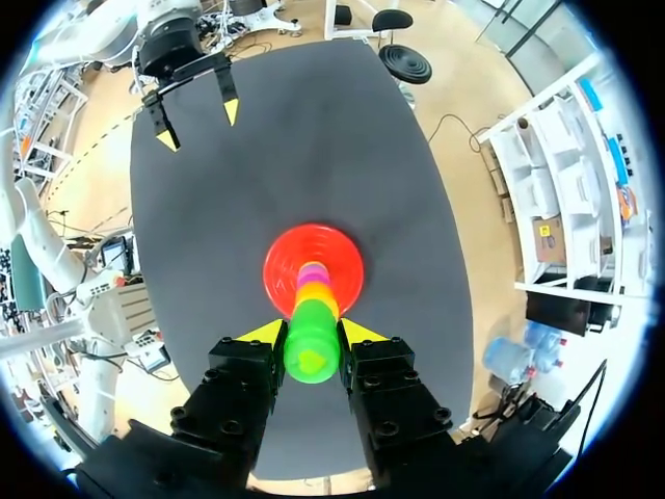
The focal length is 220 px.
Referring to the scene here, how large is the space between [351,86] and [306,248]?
1.191 feet

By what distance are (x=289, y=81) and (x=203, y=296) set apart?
0.488 meters

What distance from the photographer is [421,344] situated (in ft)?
1.225

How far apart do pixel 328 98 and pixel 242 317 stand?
0.469m

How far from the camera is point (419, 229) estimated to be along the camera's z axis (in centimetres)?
38.3

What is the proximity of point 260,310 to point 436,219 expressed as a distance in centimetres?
37.4

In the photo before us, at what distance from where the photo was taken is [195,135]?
38.3 cm

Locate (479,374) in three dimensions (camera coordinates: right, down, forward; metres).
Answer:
(1.211, 1.004, 1.109)

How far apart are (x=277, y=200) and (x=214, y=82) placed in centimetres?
36.6

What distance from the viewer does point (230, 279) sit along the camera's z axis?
37.7cm

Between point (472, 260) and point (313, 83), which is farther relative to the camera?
point (472, 260)

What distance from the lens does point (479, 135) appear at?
3.700 feet

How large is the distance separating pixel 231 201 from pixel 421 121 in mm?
1314

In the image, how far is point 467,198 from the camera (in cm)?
113.4

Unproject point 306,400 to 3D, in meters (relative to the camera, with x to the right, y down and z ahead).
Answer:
(-0.029, 0.321, 0.363)

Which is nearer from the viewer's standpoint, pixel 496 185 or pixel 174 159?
pixel 174 159

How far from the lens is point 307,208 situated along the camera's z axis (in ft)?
1.254

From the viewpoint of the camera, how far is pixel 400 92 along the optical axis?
389 millimetres

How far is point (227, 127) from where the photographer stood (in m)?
0.384

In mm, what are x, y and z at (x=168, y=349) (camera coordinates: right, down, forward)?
(-343, 243, 368)

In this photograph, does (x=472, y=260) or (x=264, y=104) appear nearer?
(x=264, y=104)
